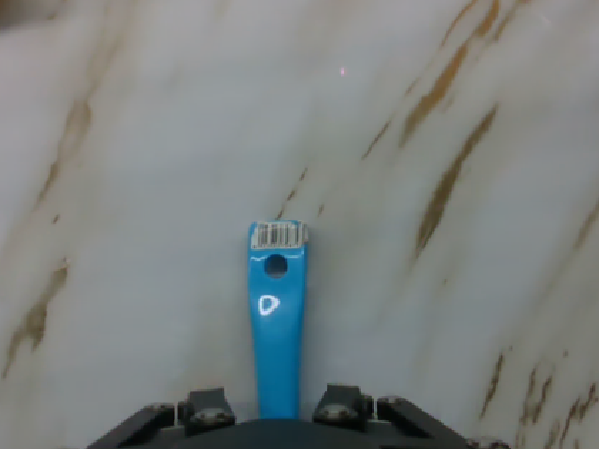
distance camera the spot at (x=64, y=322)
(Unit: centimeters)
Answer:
27.3 centimeters
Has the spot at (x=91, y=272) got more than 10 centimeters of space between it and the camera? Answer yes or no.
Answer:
yes
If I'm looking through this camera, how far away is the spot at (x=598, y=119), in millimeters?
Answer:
275 millimeters
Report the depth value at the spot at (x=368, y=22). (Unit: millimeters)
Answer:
276 millimeters
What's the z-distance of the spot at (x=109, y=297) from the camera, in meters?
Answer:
0.273 meters
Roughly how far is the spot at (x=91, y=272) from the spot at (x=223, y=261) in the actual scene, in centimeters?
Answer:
5.6 centimeters
